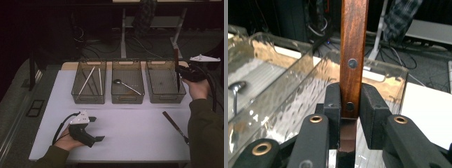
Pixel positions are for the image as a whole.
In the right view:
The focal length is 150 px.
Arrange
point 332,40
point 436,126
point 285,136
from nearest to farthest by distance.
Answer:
point 285,136 → point 436,126 → point 332,40

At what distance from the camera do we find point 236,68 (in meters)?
0.330

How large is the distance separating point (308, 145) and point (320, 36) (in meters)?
1.647

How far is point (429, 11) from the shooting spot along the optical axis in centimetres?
155.1

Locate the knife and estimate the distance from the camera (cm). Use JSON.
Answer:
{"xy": [354, 52], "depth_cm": 8.6}

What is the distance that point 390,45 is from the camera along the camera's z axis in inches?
66.91

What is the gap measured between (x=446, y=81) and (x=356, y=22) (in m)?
1.589

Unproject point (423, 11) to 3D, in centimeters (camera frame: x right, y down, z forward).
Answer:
(83.7, -74.0, 156.0)

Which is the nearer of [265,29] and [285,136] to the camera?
[285,136]

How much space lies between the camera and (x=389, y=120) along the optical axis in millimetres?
70

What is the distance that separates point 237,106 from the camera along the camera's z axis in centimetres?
28.9

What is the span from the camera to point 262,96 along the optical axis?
221mm

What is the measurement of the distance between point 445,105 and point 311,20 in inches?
54.94

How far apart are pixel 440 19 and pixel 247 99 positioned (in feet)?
6.183

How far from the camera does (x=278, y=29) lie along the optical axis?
4.625 ft

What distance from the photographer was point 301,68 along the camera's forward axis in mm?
300

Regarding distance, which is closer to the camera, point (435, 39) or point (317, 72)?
point (317, 72)

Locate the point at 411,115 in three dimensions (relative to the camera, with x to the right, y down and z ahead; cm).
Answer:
(13.3, 6.0, 29.0)
